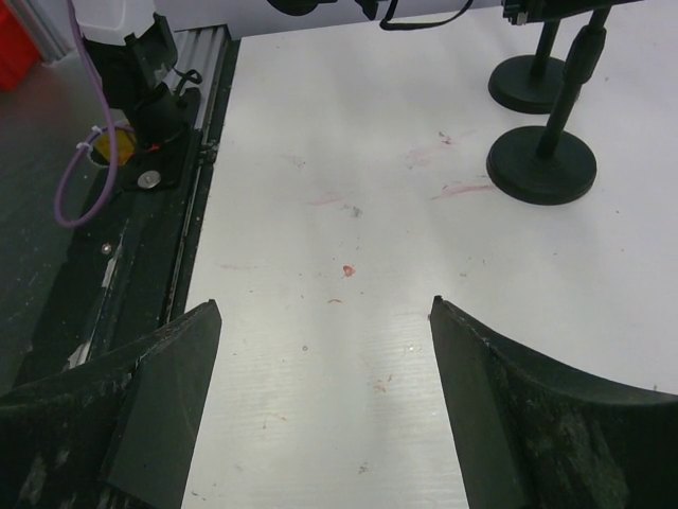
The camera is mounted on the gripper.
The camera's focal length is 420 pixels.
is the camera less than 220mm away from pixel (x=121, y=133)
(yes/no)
no
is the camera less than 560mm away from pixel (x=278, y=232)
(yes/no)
yes
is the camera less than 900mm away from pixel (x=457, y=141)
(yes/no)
yes
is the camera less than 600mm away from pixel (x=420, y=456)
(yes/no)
yes
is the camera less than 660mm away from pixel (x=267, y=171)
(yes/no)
yes
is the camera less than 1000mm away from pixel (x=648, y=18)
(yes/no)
yes
